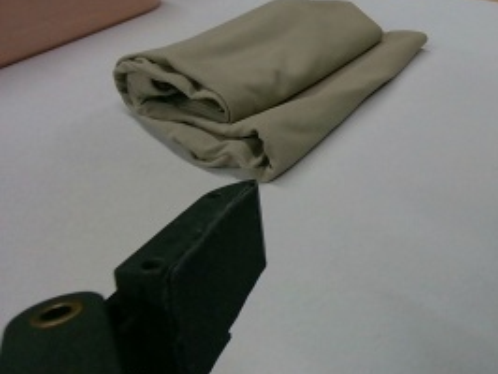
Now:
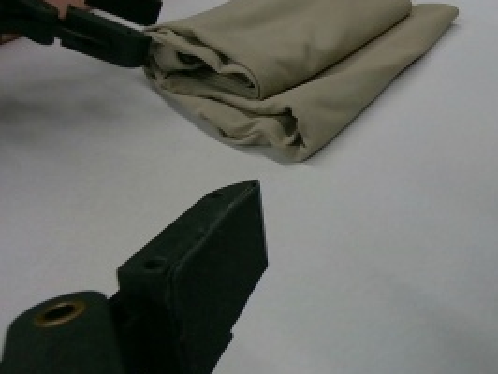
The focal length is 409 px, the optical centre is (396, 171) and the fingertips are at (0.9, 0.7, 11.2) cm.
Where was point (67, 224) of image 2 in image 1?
[37, 245]
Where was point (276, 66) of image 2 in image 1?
[246, 91]
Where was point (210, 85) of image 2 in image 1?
[184, 110]
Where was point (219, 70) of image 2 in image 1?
[192, 95]
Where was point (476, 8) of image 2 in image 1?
[445, 34]
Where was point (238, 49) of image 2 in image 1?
[210, 76]
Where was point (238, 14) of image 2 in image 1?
[212, 42]
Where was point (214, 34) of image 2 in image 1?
[187, 62]
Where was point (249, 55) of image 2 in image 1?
[220, 81]
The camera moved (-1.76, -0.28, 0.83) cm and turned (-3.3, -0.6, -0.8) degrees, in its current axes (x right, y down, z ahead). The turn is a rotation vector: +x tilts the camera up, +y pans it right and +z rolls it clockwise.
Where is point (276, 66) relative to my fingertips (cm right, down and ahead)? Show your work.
Match in image 1: (246, 91)
Lens distortion: small
Without the rotation = (246, 91) rotated by (3.3, 0.6, 0.8) degrees = (250, 64)
Parallax in x = 250 - 276 = -26 px
Pixels from centre = 250 - 396 = -146 px
Depth = (focal length × move right - pixels from centre × move ahead) / parallax = (409 × (-1.76) - (-146) × 0.83) / (-26) = (-719.84 - (-121.18)) / (-26) = -598.66 / (-26) = 23.0 cm
Right of the camera = (x - centre x) × depth / focal length = (276 - 396) × 23.0 / 409 = -6.7 cm
Down from the camera = (y - centre y) × depth / focal length = (66 - 171) × 23.0 / 409 = -5.9 cm
From the fingertips = (right, down, depth) - fingertips = (-6.7, -5.9, 23.0) - (0.9, 0.7, 11.2) = (-7.6, -6.6, 11.8) cm
If I closed now, would that point be between the fingertips? no
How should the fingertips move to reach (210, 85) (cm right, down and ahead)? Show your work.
Match in image 1: (184, 110)
Lens distortion: small
Without the rotation = (184, 110) rotated by (3.3, 0.6, 0.8) degrees = (188, 83)
Parallax in x = 188 - 210 = -22 px
Pixels from centre = 188 - 396 = -208 px
Depth = (focal length × move right - pixels from centre × move ahead) / parallax = (409 × (-1.76) - (-208) × 0.83) / (-22) = (-719.84 - (-172.64)) / (-22) = -547.2 / (-22) = 24.9 cm
Right of the camera = (x - centre x) × depth / focal length = (210 - 396) × 24.9 / 409 = -11.3 cm
Down from the camera = (y - centre y) × depth / focal length = (85 - 171) × 24.9 / 409 = -5.2 cm
From the fingertips = (right, down, depth) - fingertips = (-11.3, -5.2, 24.9) - (0.9, 0.7, 11.2) = (-12.2, -5.9, 13.7) cm
If I closed now, would that point be between the fingertips? no
